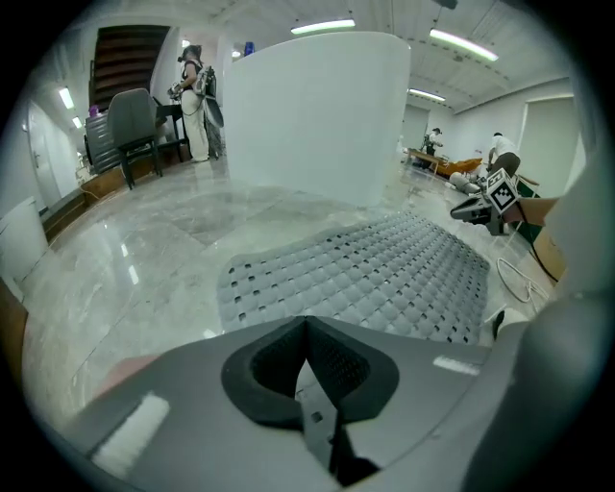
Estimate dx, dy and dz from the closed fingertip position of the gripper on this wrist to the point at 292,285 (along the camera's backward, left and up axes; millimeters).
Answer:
(-87, 26, -3)

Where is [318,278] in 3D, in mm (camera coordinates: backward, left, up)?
(-225, -20, -53)

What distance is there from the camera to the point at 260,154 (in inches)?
20.99

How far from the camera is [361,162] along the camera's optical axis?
40.3 centimetres

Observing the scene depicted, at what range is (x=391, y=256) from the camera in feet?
0.92

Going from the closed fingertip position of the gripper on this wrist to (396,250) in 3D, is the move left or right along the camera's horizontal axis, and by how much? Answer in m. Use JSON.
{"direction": "right", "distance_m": 0.196}

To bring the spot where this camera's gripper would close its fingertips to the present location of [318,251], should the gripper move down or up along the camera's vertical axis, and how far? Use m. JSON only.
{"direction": "up", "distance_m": 0.041}

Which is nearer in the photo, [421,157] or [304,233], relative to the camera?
[304,233]

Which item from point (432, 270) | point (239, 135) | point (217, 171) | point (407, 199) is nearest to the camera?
point (432, 270)

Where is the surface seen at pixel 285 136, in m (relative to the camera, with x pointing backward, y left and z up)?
(-0.453, 0.072, 0.393)

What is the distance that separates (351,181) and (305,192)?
0.18 metres

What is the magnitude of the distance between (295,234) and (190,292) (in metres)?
0.23

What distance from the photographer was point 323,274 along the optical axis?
0.763 feet

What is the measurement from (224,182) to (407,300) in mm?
823

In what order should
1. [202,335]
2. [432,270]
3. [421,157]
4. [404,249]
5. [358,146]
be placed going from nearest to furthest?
[202,335]
[432,270]
[404,249]
[358,146]
[421,157]

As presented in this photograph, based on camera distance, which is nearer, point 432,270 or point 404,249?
point 432,270

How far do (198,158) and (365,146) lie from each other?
78.40 inches

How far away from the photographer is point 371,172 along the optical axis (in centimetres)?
41.1

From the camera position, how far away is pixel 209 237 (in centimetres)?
29.3

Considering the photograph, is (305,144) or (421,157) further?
(421,157)

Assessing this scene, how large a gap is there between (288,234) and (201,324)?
23.0cm

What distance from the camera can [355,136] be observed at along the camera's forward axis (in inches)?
14.46

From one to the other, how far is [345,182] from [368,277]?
1.157 feet

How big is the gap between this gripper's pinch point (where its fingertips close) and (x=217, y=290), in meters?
0.17

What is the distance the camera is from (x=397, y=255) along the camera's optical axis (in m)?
0.28

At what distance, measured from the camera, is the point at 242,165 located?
0.60 meters

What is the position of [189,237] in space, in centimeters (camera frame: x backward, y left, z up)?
(-28.7, 27.1, 1.7)
